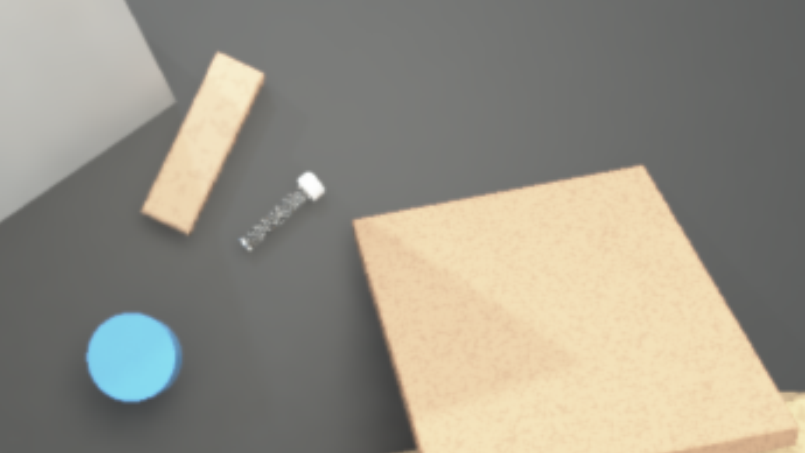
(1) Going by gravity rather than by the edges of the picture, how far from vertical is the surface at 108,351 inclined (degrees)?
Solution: 90
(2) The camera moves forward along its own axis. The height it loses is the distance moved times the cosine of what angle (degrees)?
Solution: 8
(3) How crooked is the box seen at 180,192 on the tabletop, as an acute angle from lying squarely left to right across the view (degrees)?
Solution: 65
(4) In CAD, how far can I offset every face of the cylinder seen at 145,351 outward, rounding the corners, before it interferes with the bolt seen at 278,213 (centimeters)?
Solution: 3
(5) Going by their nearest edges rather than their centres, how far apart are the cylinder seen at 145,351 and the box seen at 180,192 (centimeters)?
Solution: 3
